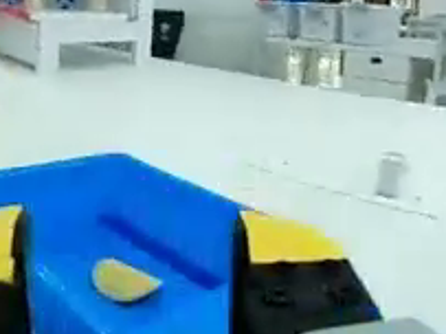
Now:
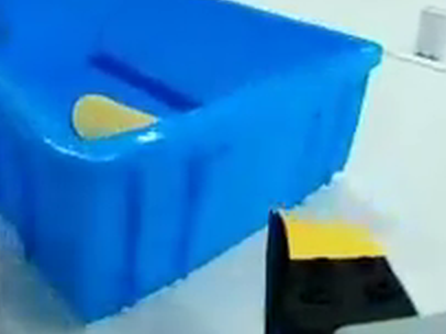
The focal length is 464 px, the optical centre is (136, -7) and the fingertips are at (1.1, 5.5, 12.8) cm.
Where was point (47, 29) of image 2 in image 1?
[65, 202]
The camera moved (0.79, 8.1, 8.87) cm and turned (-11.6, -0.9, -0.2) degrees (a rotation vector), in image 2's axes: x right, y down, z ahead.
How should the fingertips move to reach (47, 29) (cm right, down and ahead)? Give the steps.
Same point in image 1: (65, 202)
Lens distortion: too large to triangulate
Depth ≈ 33.1 cm
Right of the camera ≈ -6.5 cm
Down from the camera ≈ 2.6 cm
From the fingertips = (right, down, depth) − fingertips = (-6.5, 2.6, 33.1) − (1.1, 5.5, 12.8) = (-7.6, -2.9, 20.3) cm
Would closing now pinch that exact spot? no
